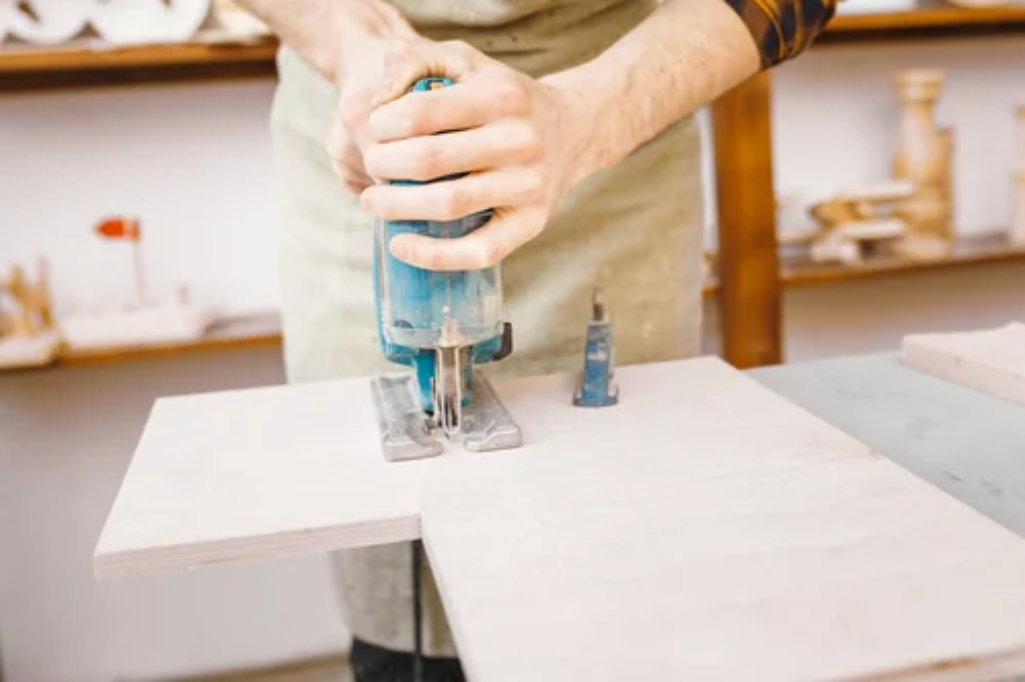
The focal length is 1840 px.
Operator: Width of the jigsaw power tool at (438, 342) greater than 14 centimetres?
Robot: No
